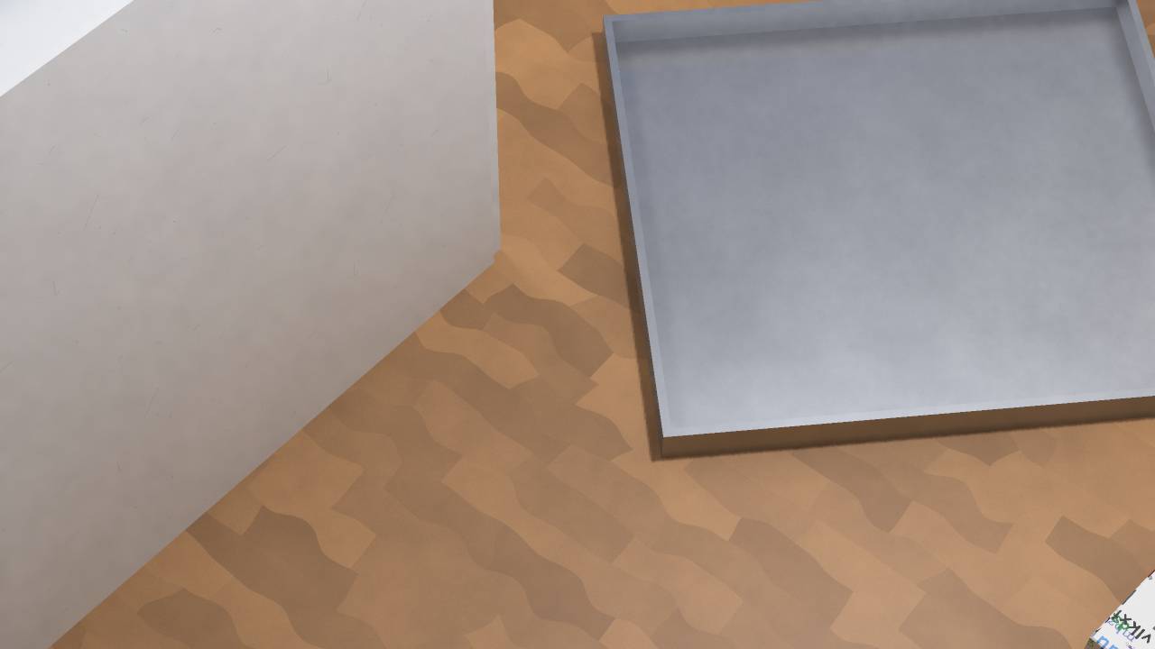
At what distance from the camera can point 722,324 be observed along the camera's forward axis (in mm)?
1091

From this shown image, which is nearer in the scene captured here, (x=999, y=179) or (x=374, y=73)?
(x=374, y=73)

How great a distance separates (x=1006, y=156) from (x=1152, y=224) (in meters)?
0.086

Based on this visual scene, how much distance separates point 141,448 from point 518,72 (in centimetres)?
34.7

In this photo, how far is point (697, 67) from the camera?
46.52 inches

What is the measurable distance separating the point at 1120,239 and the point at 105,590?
1.814 feet

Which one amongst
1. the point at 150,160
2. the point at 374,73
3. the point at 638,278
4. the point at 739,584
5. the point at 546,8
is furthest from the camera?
the point at 546,8

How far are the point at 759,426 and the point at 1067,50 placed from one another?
0.317 m

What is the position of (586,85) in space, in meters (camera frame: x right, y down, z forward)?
(0.005, -0.133, 1.178)

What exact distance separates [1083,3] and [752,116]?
0.207 m

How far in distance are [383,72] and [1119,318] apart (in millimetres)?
422

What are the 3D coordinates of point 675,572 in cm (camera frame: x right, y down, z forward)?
(4.7, 12.0, 101.9)

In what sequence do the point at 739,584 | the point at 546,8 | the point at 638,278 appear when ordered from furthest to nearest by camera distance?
the point at 546,8, the point at 638,278, the point at 739,584

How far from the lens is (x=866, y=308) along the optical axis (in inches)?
43.20

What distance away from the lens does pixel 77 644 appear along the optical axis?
0.995 m

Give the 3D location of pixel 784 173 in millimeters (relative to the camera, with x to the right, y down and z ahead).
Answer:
(112, -82, 1143)

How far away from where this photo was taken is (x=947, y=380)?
1075mm

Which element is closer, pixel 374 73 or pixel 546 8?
pixel 374 73

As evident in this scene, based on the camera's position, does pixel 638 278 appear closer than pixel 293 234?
No

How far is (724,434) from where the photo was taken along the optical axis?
103.8cm

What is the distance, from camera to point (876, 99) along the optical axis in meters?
1.171

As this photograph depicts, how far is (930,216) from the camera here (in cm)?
112.9

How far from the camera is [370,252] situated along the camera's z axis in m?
1.000
